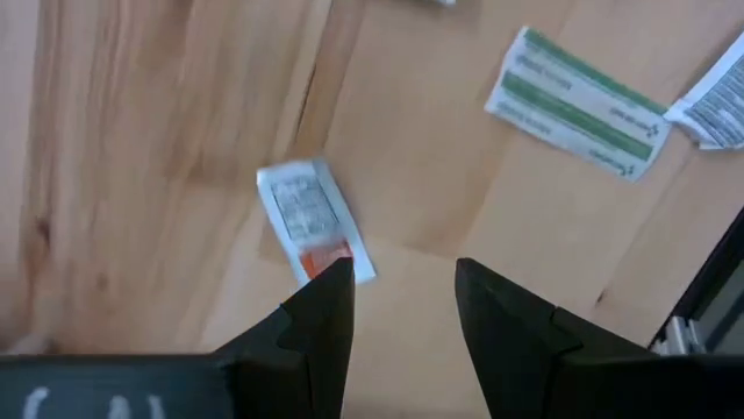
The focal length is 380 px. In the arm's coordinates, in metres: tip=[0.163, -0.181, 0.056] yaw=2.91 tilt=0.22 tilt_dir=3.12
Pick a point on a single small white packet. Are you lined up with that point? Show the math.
Single small white packet: at (310, 219)
Where the gripper would land: (370, 218)
Offset right in the picture ≈ -0.026 m
Offset up in the picture ≈ 0.000 m
Picture right, in the arm's axes = (cos(yaw), sin(yaw)) = (cos(2.91), sin(2.91)) = (-0.973, 0.230)
Picture up, in the arm's axes = (-sin(yaw), cos(yaw)) = (-0.230, -0.973)
Move = offset right × picture right + offset up × picture up = -0.026 × (-0.973, 0.230) + 0.000 × (-0.230, -0.973) = (0.025, -0.006) m
New position = tip + move = (0.163, -0.181) + (0.025, -0.006) = (0.188, -0.187) m
Length of the move = √(0.025² + (-0.006)²) = 0.026 m
Lined up (within 0.02 m)? 0.026 ≥ 0.02, so no
